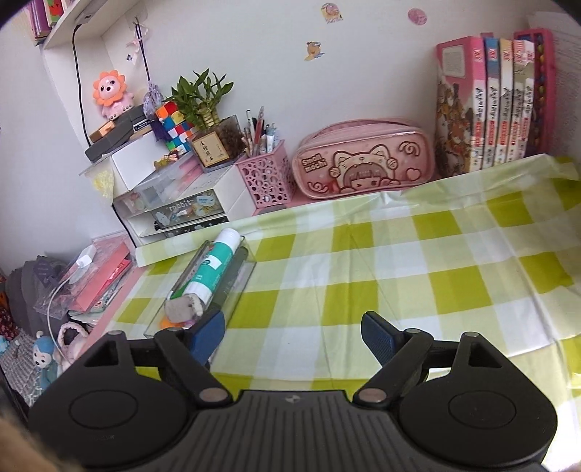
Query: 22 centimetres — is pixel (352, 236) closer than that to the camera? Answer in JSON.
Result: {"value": false}
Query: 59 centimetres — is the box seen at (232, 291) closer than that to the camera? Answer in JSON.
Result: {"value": true}
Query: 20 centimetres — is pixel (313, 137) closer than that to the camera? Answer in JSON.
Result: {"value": false}
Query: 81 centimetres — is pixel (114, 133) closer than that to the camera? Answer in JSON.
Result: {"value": true}
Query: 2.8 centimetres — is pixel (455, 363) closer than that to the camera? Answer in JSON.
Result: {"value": false}
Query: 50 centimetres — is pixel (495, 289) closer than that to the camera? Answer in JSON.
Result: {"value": true}
